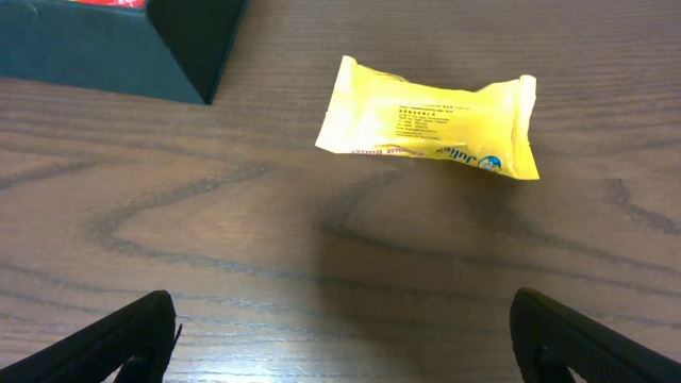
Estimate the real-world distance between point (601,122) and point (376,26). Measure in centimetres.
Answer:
My estimate is 16.6 cm.
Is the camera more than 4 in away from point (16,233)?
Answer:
Yep
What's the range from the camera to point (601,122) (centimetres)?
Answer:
I'd estimate 22.3 cm.
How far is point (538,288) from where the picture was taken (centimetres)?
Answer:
Approximately 19.1 cm.
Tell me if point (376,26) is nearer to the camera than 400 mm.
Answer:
Yep
